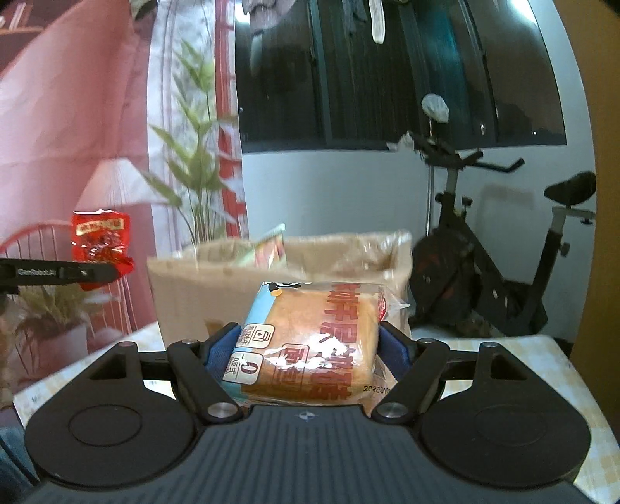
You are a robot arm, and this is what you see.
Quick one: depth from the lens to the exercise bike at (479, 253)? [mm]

~1110 mm

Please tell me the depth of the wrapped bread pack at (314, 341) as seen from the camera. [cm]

~10.8 cm

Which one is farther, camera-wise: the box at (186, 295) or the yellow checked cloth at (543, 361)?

the yellow checked cloth

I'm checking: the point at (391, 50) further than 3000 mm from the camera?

no

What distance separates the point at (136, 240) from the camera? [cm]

~64.9 cm

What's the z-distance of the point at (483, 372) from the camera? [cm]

~6.6 cm

